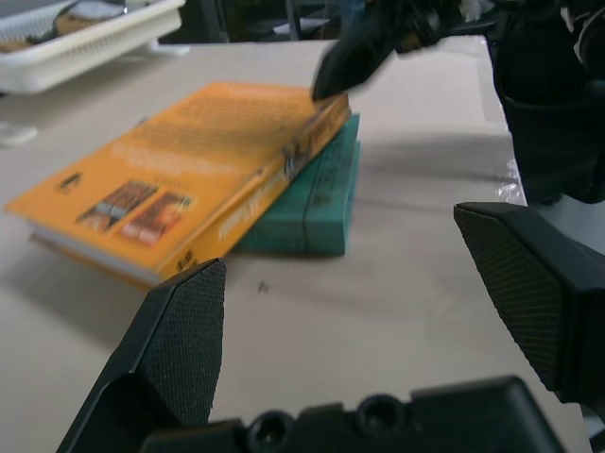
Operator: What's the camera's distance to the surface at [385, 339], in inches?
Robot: Approx. 8.2 inches.
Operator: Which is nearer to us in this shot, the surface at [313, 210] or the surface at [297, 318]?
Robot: The surface at [297, 318].
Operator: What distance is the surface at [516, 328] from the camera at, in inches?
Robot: Approx. 3.1 inches.
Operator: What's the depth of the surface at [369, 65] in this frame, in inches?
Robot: Approx. 10.0 inches.
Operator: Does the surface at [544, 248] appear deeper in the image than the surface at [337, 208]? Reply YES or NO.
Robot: NO.
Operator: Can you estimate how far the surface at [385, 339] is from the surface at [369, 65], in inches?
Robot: Approx. 7.1 inches.
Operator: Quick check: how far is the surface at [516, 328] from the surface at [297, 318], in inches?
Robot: Approx. 5.8 inches.
